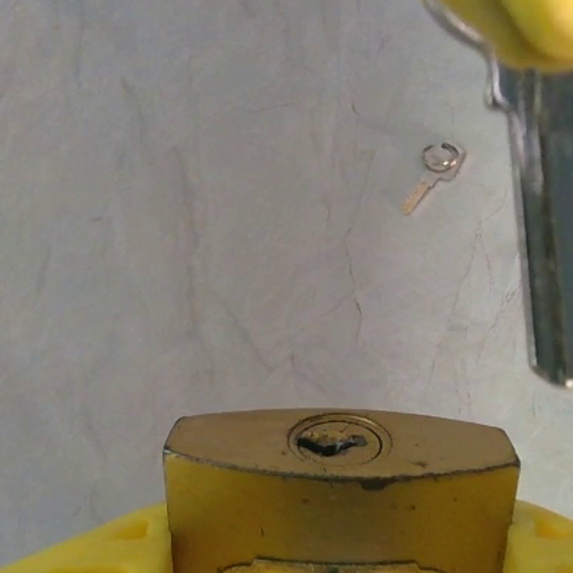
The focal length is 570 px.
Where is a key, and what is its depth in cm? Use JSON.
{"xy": [440, 158], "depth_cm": 35.6}
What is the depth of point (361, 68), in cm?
39.1
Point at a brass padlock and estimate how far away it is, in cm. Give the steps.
Location: (340, 538)
Edge pixels: (173, 540), (505, 540)
Apparent size = 505 - 173 = 332 px
Physical size ≈ 4.4 cm
Depth = focal length * physical size / apparent size = 570 * 4.4 / 332 = 7.6 cm
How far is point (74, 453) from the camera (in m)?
0.422
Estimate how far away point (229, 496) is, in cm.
7.1
